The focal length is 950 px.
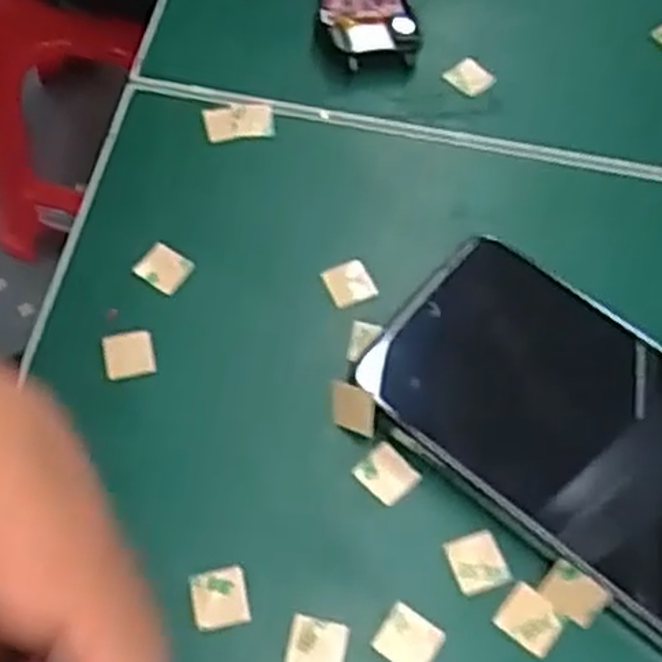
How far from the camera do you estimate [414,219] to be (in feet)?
1.133

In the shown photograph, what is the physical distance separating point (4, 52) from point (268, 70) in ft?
2.021

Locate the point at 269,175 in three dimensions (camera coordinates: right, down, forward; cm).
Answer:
(-2.3, -5.8, 35.3)

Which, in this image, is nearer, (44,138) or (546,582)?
(546,582)

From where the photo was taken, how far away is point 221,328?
32.2 centimetres

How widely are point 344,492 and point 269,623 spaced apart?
0.150ft

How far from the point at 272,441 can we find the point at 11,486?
0.416ft

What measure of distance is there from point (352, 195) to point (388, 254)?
1.11 inches

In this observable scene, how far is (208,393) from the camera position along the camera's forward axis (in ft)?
1.016

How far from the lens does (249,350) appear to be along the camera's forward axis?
318 millimetres

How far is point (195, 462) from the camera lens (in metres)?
0.298

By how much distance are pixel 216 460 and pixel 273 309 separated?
58 mm

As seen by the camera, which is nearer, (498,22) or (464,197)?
(464,197)

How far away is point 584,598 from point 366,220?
5.71 inches

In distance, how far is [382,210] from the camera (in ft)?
1.135

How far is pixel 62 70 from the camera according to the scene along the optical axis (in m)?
1.264

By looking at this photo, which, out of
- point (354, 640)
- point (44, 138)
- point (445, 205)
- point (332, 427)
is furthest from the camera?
point (44, 138)

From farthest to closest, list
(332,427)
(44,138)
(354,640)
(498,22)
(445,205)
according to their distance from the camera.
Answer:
(44,138) > (498,22) > (445,205) > (332,427) > (354,640)

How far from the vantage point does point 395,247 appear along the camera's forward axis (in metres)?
0.339

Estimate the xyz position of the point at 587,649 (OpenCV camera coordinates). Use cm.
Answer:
(7.2, 8.9, 27.7)

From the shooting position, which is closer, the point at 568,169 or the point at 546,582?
the point at 546,582

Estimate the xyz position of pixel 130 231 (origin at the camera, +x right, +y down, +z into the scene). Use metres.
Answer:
(-0.073, -0.036, 0.339)

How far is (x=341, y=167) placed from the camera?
356 millimetres
